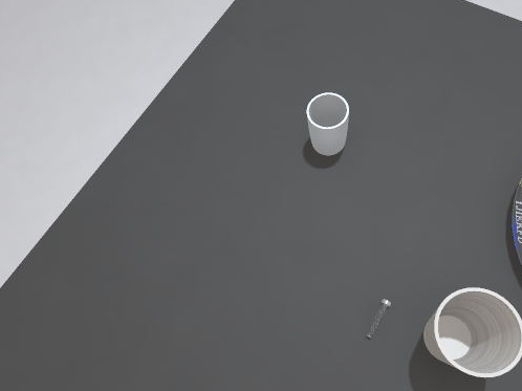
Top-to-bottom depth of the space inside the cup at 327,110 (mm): 64 millimeters
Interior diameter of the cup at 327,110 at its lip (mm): 41 millimeters
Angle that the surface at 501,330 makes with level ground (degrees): 84 degrees
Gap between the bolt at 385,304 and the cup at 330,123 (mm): 179 millimeters
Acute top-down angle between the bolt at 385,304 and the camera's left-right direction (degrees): 58 degrees
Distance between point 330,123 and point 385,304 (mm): 224 millimeters
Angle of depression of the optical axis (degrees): 66 degrees
